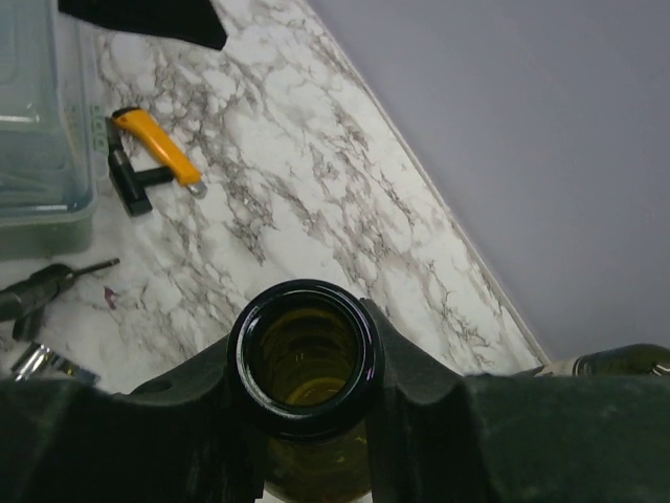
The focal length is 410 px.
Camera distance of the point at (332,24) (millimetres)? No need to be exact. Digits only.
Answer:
758
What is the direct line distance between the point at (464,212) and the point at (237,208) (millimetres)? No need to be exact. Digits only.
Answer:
371
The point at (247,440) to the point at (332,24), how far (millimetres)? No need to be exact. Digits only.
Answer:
823
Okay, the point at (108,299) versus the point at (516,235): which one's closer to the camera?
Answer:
point at (108,299)
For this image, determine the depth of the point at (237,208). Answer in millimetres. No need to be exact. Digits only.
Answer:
530
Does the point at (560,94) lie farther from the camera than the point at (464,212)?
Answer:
no
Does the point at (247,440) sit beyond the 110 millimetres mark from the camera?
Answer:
no
